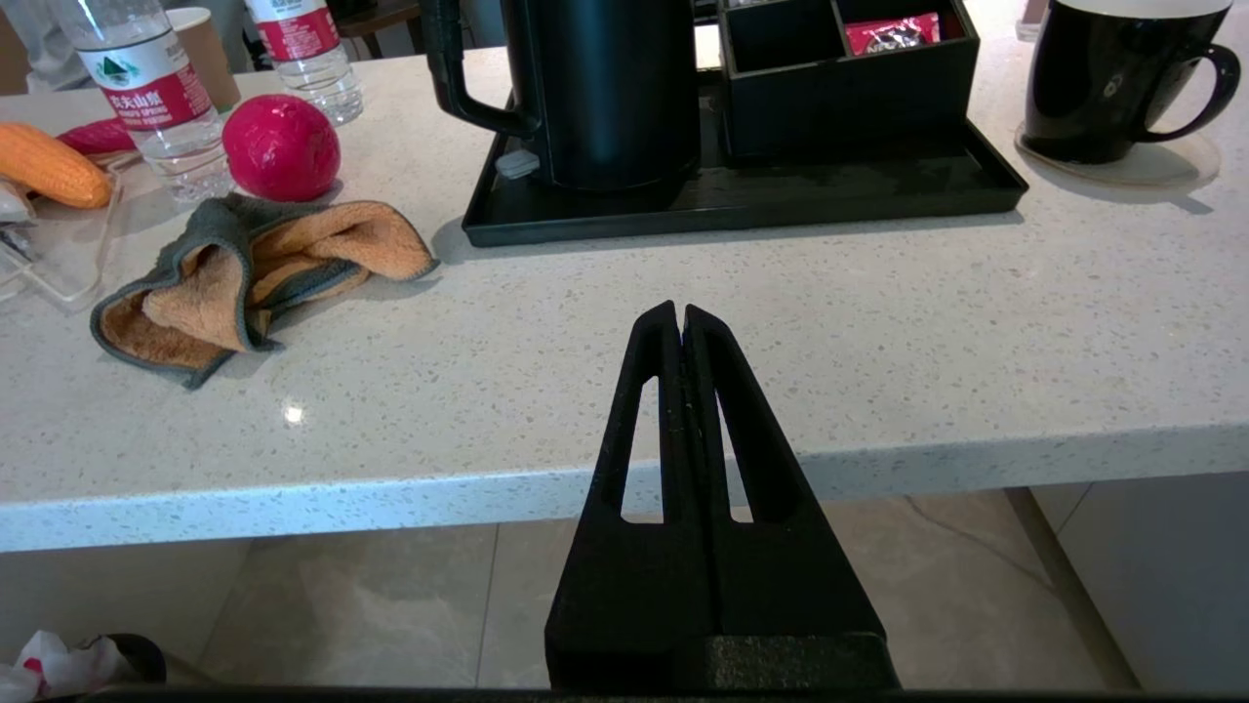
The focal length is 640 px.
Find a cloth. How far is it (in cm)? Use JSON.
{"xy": [149, 323], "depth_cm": 39.0}
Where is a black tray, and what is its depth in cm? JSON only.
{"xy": [925, 174], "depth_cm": 44.0}
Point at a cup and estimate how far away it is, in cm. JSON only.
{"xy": [1120, 47], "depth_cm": 37.4}
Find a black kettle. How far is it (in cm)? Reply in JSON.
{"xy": [600, 115], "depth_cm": 42.3}
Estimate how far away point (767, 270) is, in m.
0.386
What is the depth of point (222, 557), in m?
1.355
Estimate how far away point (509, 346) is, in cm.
36.0
